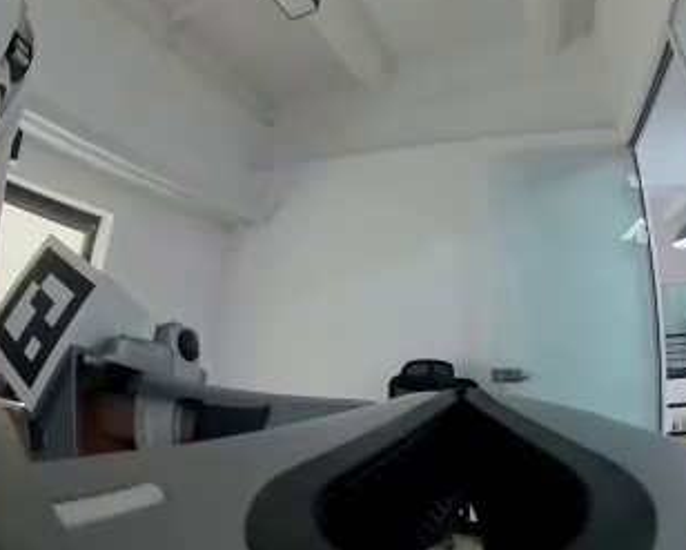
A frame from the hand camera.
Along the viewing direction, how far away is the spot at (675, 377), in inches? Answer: 50.4 inches
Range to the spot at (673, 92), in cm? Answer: 85.5 centimetres
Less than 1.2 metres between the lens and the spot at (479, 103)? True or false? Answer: false
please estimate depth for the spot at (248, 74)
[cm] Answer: 279.8 centimetres
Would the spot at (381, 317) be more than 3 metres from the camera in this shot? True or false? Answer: false
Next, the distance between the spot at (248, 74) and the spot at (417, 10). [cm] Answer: 158.3 centimetres
